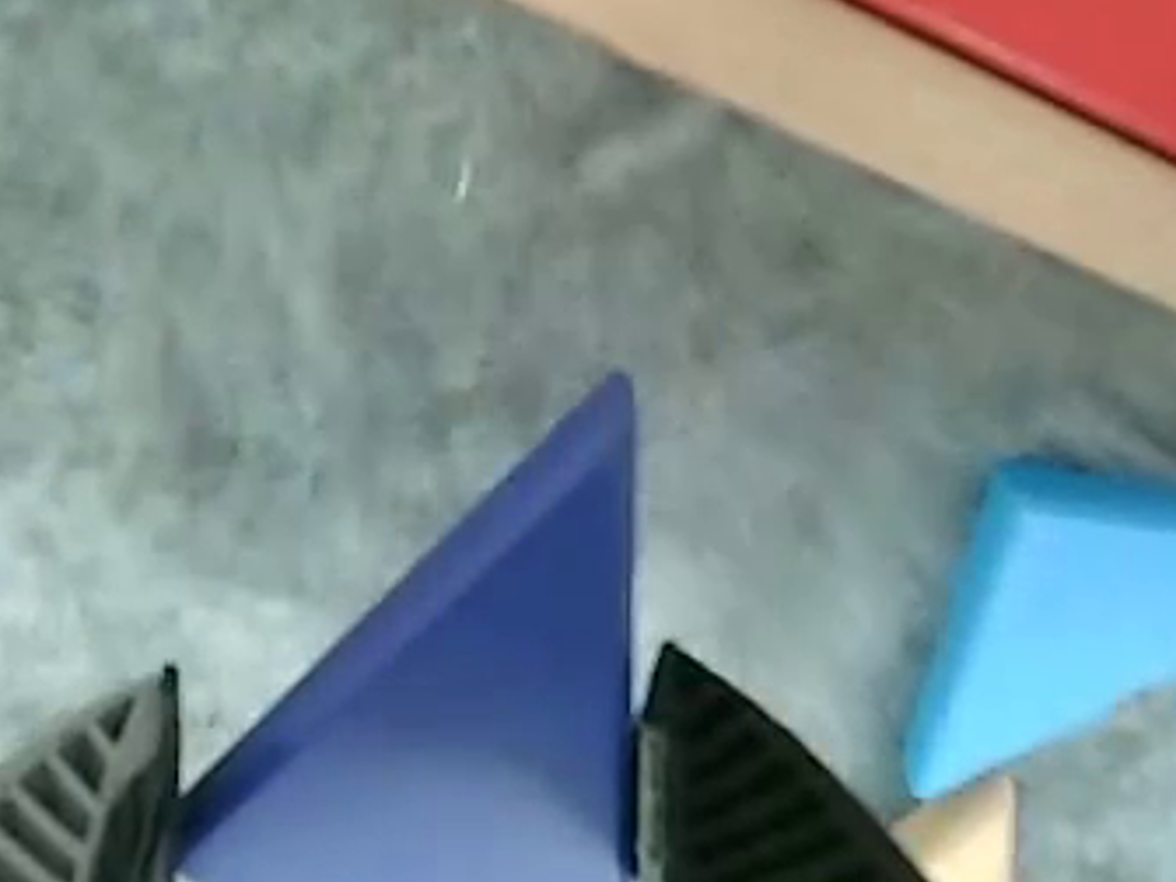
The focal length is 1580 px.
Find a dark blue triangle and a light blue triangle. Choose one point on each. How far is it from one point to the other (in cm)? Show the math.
Dark blue triangle: at (453, 796), depth ~ 11.8 cm
Light blue triangle: at (1114, 607), depth ~ 14.3 cm
Offset in the image plane ~ 6.2 cm
Depth offset = 14.3 - 11.8 = 2.5 cm
Straight-line distance = sqrt(offset in the image plane**2 + depth offset**2) = sqrt(6.2**2 + 2.5**2) = 6.7 cm
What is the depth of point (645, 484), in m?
0.14
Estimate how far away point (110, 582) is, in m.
0.15
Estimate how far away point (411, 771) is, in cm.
11.7
